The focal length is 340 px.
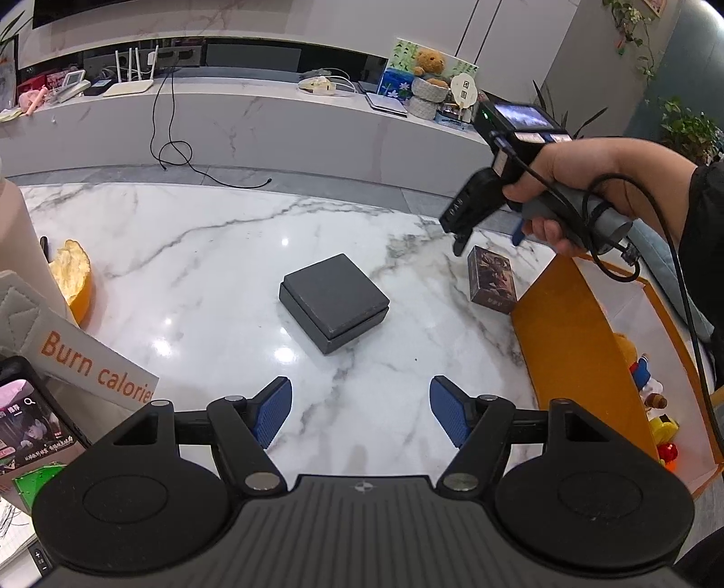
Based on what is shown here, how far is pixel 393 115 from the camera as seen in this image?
1.127 m

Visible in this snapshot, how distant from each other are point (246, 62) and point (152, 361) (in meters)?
1.429

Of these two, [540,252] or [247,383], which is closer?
[247,383]

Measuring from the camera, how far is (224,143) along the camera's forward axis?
1077mm

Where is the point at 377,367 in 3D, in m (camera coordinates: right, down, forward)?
(0.012, 0.055, 0.301)

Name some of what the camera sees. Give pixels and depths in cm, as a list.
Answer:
- marble table [204,271]: 31.6 cm
- small card box [491,281]: 39.1 cm
- orange bin [569,334]: 28.9 cm

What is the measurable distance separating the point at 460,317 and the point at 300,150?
1053 mm

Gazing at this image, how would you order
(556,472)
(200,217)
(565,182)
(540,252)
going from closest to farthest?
(556,472) → (565,182) → (200,217) → (540,252)

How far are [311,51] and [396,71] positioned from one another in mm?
369

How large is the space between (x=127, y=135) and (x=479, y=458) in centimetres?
142.8

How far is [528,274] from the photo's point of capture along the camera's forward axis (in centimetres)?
47.3

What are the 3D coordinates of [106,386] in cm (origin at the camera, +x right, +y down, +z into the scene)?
(-12.2, 3.8, 12.3)

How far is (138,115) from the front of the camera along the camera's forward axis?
884 millimetres

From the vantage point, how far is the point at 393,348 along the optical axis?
1.045ft

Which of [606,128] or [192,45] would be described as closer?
[192,45]

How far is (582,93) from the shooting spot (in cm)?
123.8

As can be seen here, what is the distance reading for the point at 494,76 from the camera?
1.206 m

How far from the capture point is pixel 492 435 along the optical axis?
0.079m
